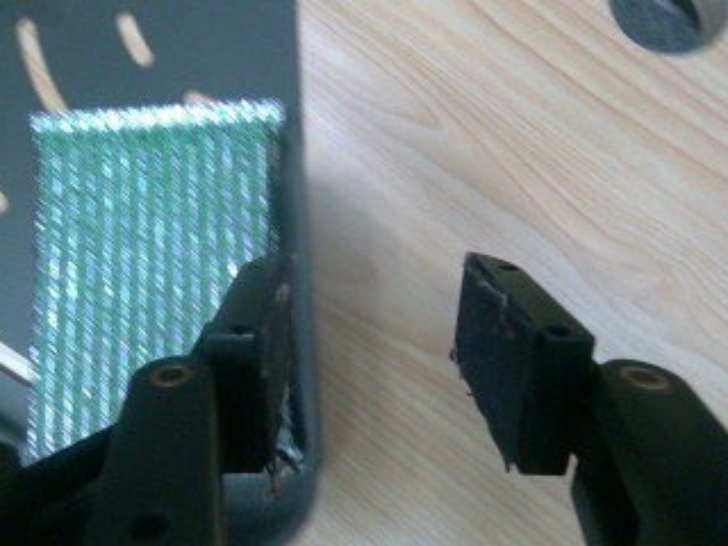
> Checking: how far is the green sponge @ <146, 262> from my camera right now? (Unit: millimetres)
about 164 millimetres
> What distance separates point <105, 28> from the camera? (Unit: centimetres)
about 19.3 centimetres
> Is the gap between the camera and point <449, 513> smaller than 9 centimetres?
no
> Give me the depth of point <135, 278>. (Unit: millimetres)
about 164 millimetres
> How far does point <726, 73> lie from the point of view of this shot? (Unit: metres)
about 0.207 metres
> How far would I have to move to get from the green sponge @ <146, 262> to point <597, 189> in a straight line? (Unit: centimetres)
about 16.9 centimetres
